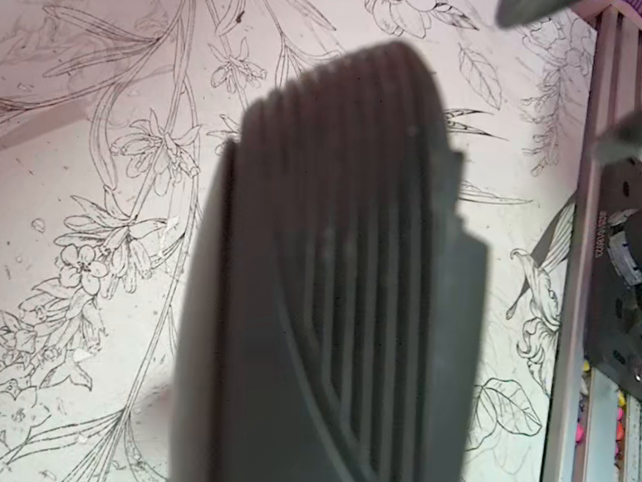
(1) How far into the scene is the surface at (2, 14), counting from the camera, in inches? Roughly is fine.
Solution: 11 in.
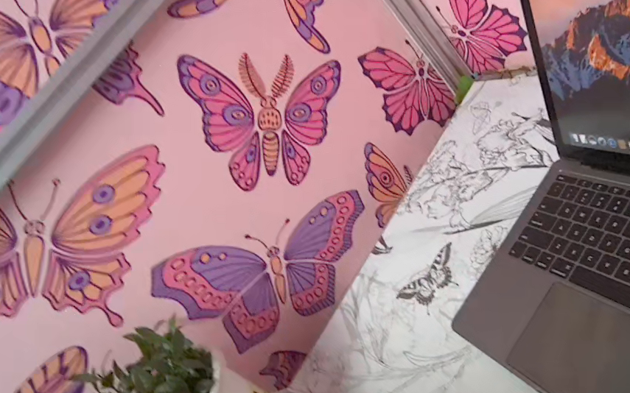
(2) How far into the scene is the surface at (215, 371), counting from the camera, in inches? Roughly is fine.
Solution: 21 in.
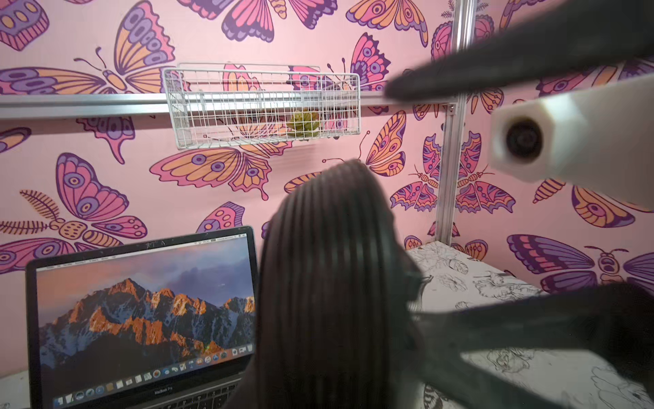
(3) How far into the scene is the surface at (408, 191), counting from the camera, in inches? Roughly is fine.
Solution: 27 in.
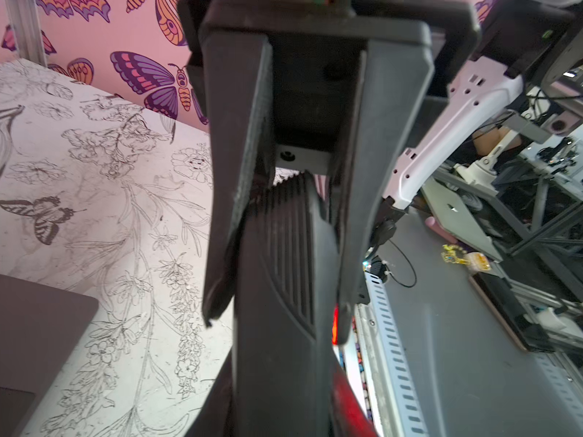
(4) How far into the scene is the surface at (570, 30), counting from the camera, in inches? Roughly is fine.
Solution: 10 in.
